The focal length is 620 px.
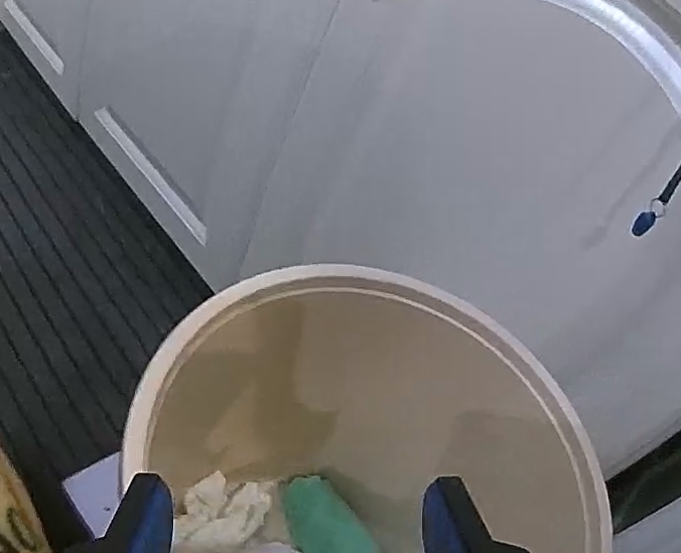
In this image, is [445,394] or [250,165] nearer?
[445,394]

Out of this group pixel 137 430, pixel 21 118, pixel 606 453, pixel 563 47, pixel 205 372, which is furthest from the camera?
pixel 21 118

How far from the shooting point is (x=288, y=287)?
1.153 feet

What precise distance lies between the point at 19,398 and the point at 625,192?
70.8cm

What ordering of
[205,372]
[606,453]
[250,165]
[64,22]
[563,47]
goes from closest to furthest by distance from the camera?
1. [205,372]
2. [563,47]
3. [606,453]
4. [250,165]
5. [64,22]

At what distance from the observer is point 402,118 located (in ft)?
1.70

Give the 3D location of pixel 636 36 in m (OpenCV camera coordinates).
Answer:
(0.194, -0.161, 0.354)

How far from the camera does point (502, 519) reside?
39.8cm

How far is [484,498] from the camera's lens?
41.7 centimetres

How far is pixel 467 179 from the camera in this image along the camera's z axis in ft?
1.62

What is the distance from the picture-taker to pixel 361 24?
0.51m

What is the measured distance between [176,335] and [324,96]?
34.6 cm

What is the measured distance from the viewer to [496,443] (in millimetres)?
405

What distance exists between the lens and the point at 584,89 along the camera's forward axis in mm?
395

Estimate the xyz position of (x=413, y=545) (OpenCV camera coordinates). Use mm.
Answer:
(64, 223, 483)

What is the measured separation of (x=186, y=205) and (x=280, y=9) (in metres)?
0.34

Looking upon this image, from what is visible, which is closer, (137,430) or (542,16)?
(137,430)

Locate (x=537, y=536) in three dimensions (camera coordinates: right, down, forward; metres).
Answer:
(0.130, 0.164, 0.361)

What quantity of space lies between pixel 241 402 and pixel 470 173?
253 mm

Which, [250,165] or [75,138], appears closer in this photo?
[250,165]

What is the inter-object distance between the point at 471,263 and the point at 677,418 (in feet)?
0.70

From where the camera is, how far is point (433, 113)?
494mm

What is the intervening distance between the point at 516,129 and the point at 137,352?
574 mm
